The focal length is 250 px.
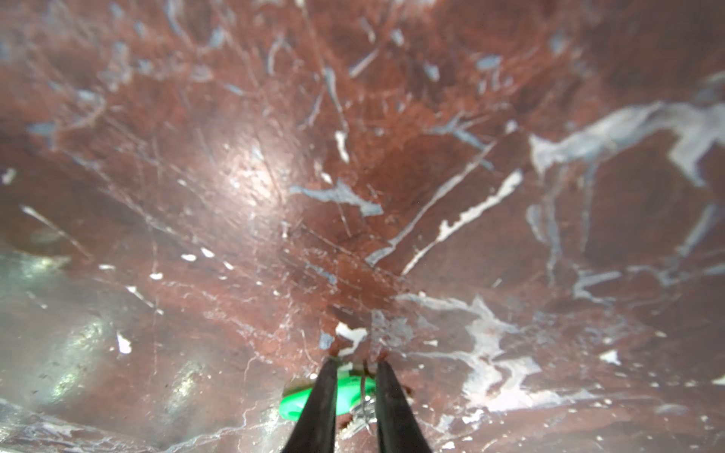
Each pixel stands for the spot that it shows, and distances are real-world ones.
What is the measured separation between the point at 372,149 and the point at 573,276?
0.065m

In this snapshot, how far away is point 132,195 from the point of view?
6.2cm

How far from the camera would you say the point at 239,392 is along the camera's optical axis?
11.3 centimetres

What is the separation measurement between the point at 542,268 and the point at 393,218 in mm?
44

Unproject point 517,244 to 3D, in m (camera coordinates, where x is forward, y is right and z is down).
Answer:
(0.065, 0.042, 0.004)

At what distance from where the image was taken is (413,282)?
0.073 meters

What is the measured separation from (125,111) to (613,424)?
201 millimetres

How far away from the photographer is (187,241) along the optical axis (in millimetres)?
69

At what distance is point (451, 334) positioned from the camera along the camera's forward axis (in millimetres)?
85

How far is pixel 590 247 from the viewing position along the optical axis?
0.211 ft

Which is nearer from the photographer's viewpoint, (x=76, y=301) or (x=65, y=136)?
(x=65, y=136)

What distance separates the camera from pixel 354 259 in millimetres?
70

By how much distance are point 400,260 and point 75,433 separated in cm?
21.8

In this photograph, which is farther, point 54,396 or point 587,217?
point 54,396

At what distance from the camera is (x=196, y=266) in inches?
2.90

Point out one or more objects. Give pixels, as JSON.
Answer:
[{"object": "green key", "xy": [298, 406]}]

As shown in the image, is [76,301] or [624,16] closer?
[624,16]

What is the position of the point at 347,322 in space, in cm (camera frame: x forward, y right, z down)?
(8.4, -0.2, 2.9)
